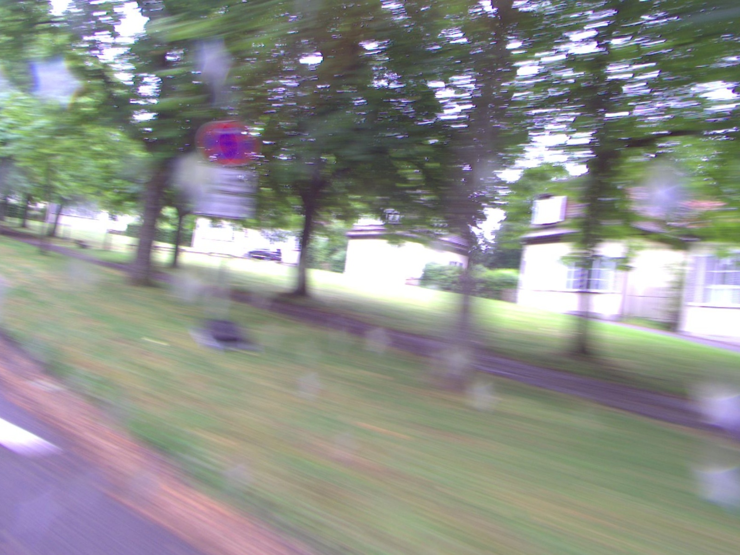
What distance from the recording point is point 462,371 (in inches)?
196

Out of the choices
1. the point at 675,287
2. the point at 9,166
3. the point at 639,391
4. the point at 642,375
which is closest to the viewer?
the point at 639,391

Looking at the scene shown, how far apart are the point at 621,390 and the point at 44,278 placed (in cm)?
1257

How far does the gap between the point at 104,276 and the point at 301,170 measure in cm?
682

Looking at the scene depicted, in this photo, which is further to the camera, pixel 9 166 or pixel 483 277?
pixel 9 166

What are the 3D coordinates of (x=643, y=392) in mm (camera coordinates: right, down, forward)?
(4218, 1713, 6795)

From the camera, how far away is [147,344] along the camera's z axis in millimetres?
5939

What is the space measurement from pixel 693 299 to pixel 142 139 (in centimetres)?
1889

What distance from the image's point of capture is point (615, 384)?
23.6 ft

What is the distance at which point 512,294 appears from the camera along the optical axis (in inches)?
1116

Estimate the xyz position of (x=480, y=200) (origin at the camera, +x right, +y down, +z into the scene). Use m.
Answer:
(1.23, -0.81, 5.02)

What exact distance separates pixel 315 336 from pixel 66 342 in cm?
340

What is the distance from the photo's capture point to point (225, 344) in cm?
622

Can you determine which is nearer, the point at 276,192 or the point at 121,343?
the point at 121,343

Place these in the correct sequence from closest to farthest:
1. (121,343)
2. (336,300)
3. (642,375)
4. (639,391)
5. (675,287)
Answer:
(121,343) → (639,391) → (642,375) → (336,300) → (675,287)

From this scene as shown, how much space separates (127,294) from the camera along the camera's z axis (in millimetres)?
10004

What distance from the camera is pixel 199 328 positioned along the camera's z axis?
24.2 ft

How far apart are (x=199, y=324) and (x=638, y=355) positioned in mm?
9301

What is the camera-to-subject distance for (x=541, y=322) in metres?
15.0

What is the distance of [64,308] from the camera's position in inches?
317

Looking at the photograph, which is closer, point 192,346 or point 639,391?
point 192,346

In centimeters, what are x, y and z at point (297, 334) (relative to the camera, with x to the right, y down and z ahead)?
(-120, 92, 770)

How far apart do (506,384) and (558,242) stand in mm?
21123
